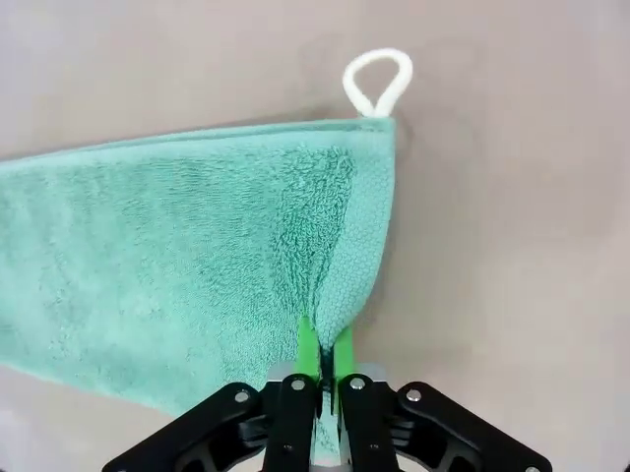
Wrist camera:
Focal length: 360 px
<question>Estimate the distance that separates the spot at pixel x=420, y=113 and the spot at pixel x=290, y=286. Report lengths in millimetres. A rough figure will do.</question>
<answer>105</answer>
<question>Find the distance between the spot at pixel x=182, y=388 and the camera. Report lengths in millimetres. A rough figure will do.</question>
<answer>189</answer>
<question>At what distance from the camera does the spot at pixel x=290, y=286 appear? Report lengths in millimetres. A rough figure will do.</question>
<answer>160</answer>
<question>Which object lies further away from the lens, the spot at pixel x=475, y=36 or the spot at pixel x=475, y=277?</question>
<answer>spot at pixel x=475, y=277</answer>
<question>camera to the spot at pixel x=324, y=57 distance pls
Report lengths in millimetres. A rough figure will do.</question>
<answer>156</answer>
